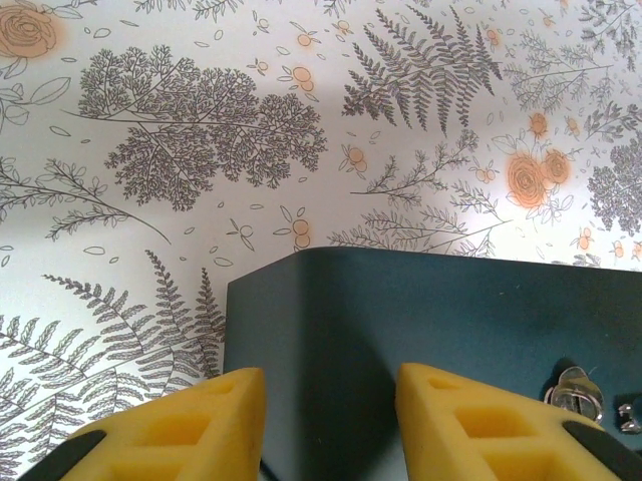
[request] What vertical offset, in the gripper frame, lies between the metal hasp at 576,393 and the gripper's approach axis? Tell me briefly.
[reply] You need 19 mm down.
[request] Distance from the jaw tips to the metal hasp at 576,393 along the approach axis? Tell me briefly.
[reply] Something like 14 mm.
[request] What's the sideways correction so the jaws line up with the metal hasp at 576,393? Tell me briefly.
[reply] Looks like 73 mm to the right.
